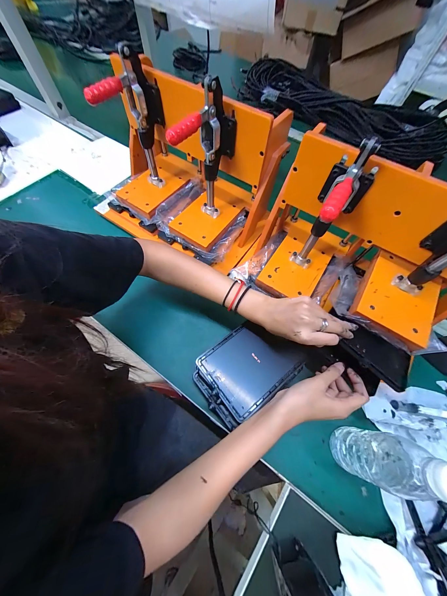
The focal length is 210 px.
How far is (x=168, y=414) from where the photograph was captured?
1.540 ft

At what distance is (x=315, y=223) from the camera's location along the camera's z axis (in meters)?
0.34

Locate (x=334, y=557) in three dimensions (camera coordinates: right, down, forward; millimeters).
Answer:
(148, 346, 284)

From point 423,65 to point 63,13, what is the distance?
2.21m

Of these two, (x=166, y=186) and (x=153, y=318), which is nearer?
(x=153, y=318)

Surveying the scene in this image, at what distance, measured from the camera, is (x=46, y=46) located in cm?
108.3

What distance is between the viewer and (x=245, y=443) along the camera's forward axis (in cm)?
27.8

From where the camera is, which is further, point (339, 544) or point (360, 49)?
point (360, 49)

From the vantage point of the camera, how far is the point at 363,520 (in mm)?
308

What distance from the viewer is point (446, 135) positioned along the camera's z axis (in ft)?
2.22

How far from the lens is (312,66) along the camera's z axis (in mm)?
1774

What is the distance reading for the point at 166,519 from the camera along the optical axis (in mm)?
247

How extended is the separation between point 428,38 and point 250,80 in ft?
4.73

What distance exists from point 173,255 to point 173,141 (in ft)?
0.51

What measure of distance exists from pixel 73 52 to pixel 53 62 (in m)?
0.15

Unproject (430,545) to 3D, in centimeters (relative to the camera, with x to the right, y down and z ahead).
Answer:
(26.6, 31.8, 27.3)

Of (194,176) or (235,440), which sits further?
(194,176)

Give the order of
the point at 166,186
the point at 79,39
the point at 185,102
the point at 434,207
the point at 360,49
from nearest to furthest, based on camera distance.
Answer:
1. the point at 434,207
2. the point at 185,102
3. the point at 166,186
4. the point at 79,39
5. the point at 360,49

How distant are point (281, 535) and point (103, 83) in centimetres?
69.9

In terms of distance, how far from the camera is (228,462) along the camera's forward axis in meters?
0.27

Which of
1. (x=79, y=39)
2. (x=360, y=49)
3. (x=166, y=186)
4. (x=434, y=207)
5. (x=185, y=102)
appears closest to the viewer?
(x=434, y=207)

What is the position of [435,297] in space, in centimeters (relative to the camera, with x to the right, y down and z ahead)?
(33.3, -0.1, 33.5)

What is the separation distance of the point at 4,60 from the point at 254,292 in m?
1.51
